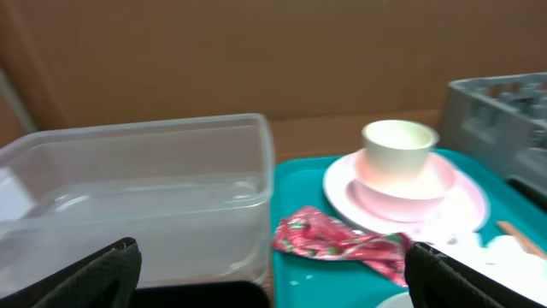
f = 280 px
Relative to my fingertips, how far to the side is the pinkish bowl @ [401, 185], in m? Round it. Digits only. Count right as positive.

0.15

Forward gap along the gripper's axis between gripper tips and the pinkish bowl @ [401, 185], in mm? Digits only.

196

